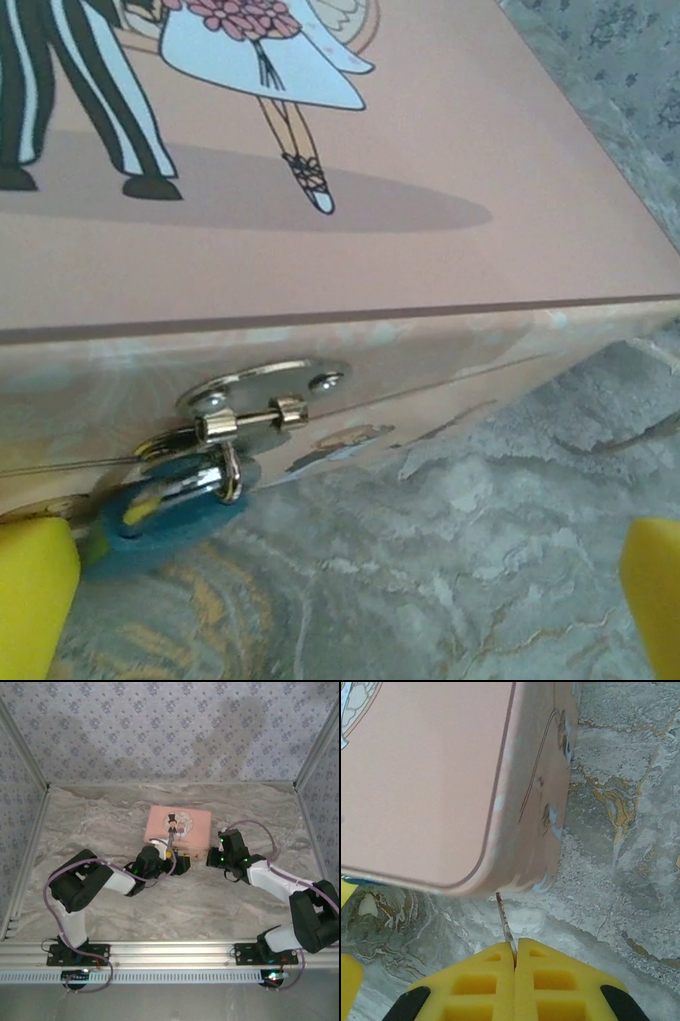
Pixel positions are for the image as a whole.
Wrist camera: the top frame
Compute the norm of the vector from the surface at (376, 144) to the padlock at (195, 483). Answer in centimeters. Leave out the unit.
6.1
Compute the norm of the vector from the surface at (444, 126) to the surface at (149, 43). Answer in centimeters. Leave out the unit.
5.6
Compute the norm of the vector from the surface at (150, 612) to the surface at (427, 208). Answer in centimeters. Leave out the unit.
9.9
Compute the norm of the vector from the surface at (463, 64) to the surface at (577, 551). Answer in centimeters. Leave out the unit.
15.9
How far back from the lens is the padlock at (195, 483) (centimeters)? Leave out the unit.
8.2
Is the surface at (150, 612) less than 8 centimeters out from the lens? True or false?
false
